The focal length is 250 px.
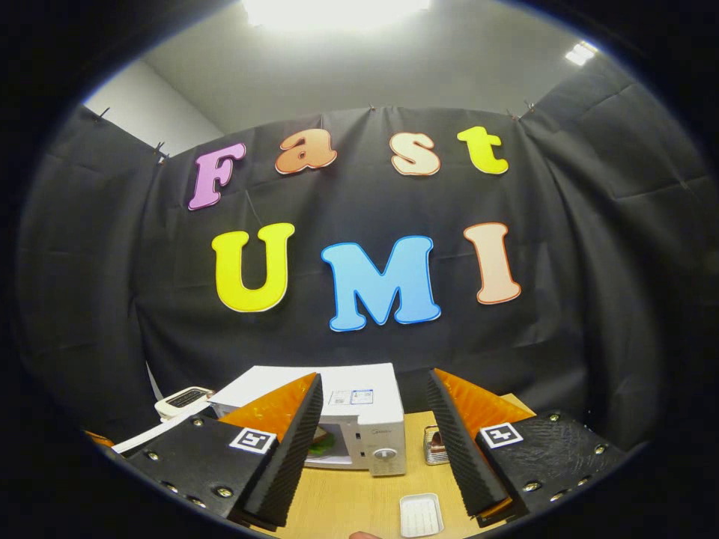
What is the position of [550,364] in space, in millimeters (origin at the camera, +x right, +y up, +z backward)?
(715, -403, -618)

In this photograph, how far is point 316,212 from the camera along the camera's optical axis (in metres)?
0.763

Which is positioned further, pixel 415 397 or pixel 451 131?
pixel 451 131

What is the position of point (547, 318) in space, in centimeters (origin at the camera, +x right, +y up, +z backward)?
(68.2, -20.0, -65.9)

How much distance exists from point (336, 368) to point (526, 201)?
94.6 centimetres

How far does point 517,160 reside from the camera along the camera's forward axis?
2.453 feet

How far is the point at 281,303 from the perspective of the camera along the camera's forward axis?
0.724 m

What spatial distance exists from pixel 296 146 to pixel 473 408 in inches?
38.43

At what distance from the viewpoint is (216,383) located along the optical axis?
2.151 feet

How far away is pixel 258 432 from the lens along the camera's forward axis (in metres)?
0.067

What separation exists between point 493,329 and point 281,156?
3.399 feet

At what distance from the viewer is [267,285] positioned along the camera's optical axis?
0.721 metres

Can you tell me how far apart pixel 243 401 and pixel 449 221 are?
2.739 feet

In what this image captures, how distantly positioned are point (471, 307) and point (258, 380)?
0.685m

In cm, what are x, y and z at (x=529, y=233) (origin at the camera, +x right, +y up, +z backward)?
(62.6, 15.5, -71.8)

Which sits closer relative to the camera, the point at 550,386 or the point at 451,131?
the point at 550,386

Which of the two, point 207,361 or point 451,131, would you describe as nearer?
point 207,361

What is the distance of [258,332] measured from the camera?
706 mm

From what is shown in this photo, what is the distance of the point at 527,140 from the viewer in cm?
72.3

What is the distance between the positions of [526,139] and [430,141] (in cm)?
48.4

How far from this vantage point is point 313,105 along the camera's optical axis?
1.565m
